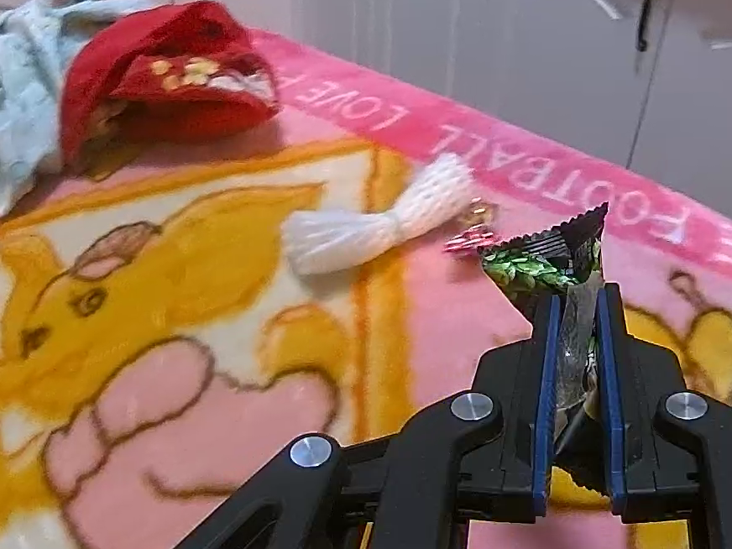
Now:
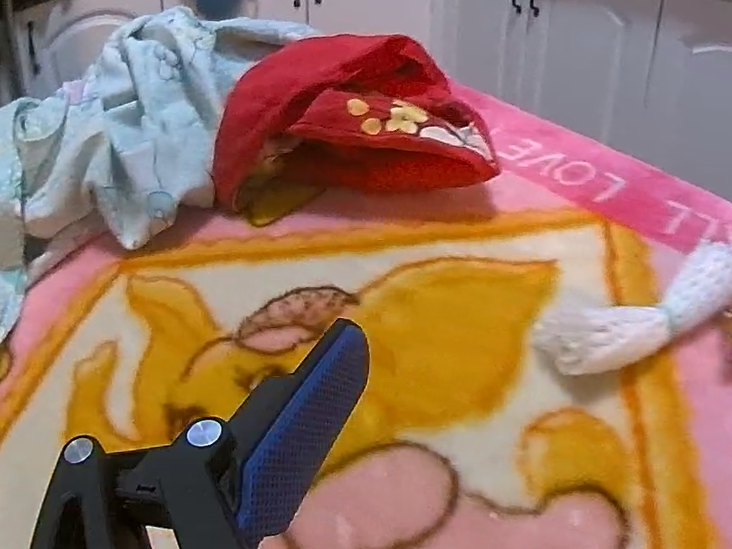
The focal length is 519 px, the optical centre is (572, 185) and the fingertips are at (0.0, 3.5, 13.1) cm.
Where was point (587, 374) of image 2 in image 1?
[317, 273]
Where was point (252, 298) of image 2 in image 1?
[86, 239]
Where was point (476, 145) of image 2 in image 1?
[258, 89]
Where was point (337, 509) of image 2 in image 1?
[129, 391]
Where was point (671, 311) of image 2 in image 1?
[397, 217]
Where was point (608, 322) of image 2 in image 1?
[326, 225]
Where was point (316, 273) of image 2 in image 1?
[134, 213]
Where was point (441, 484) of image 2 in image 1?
[200, 368]
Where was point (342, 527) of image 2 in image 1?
[131, 405]
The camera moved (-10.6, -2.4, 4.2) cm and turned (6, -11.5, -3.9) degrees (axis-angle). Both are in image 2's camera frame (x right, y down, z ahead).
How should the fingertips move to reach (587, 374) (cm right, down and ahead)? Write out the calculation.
Same point in image 1: (317, 273)
Lens distortion: too large to triangulate
Estimated depth: about 27.4 cm
Right of the camera: about 0.9 cm
Down from the camera: about 10.5 cm
Offset = (right, down, depth) - fingertips = (0.9, 10.5, 27.4) - (0.0, 3.5, 13.1) = (0.9, 7.0, 14.3) cm
Between the fingers? no
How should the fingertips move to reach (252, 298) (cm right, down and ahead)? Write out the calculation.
Same point in image 1: (86, 239)
Lens distortion: too large to triangulate
Estimated depth: about 27.8 cm
Right of the camera: about -20.3 cm
Down from the camera: about 7.2 cm
Offset = (right, down, depth) - fingertips = (-20.3, 7.2, 27.8) - (0.0, 3.5, 13.1) = (-20.3, 3.7, 14.7) cm
Between the fingers? no
